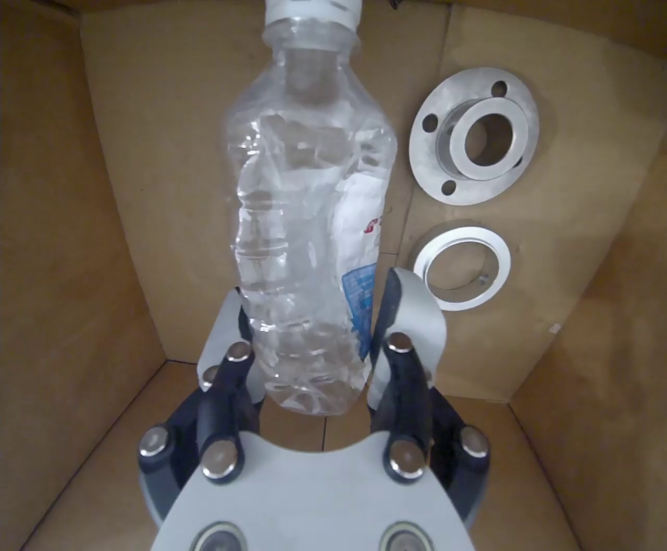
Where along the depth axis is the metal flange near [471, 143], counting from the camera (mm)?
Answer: 114 mm
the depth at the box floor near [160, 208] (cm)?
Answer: 15.1 cm
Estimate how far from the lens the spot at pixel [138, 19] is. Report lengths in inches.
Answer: 4.1 in
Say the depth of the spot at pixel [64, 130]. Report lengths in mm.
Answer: 112 mm
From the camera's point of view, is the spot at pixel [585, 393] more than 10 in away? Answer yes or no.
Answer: No
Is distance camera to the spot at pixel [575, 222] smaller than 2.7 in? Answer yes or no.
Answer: No
